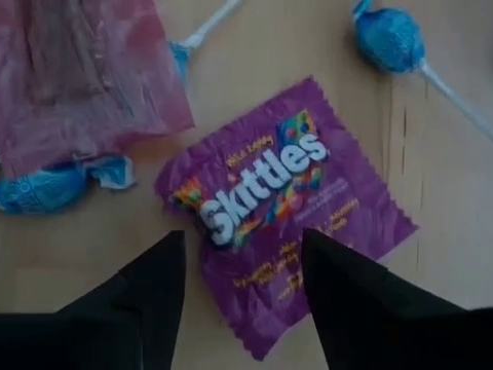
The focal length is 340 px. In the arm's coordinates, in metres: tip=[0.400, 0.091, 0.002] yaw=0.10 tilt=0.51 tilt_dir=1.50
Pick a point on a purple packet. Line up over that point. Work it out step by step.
Purple packet: pixel (275, 178)
Where the gripper would land: (237, 244)
Error right in the image ≈ 0.015 m
Error up in the image ≈ 0.023 m
Image right, in the arm's axes = (cos(yaw), sin(yaw)) = (cos(0.10), sin(0.10)) = (0.995, 0.100)
Image up, in the arm's axes = (-sin(yaw), cos(yaw)) = (-0.100, 0.995)
Move = error right × image right + error up × image up = 0.015 × (0.995, 0.100) + 0.023 × (-0.100, 0.995) = (0.013, 0.024) m
Target = tip + move = (0.400, 0.091) + (0.013, 0.024) = (0.413, 0.115) m
Distance to move = √(0.013² + 0.024²) = 0.027 m
Lined up before the move (within 0.02 m)? 0.027 ≥ 0.02, so no
